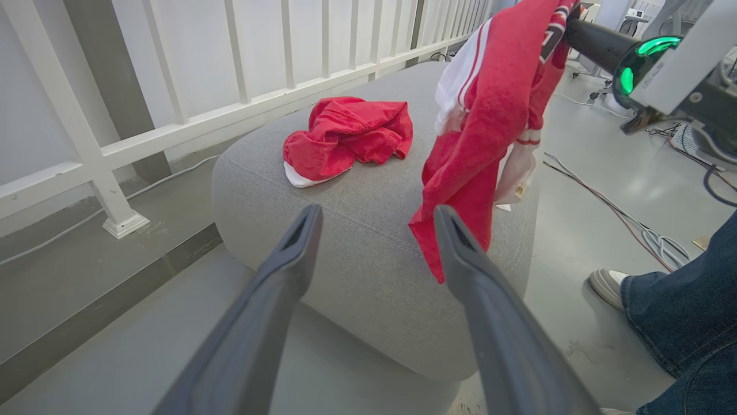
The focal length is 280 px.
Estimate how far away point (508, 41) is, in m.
0.20
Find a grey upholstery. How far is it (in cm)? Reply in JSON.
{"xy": [377, 291], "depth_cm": 38.2}
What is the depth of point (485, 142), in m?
0.20
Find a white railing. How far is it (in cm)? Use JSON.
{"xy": [449, 22], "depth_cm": 208.9}
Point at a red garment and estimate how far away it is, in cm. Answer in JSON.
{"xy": [513, 84], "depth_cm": 18.8}
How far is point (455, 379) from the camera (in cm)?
42.2
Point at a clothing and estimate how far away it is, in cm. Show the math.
Pixel: (359, 131)
Opposite edges: (334, 97), (353, 163)
Span in pixels = √((353 − 334)² + (163 − 97)²) = 69 px
Real span ≈ 10.3 cm
Depth = focal length × real span / span in pixels = 280 × 10.3 / 69 = 41.8 cm
